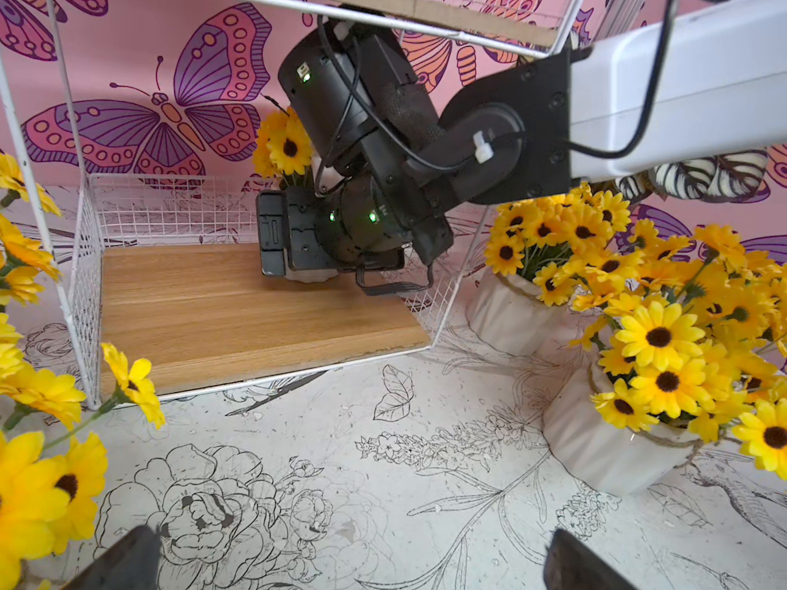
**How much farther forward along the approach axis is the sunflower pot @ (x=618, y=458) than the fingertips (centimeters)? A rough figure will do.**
About 15 cm, forward only.

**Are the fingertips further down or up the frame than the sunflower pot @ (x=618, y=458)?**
In the frame, the fingertips appear further down.

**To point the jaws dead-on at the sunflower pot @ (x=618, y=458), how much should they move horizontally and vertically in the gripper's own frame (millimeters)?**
Go 197 mm right and 121 mm down.

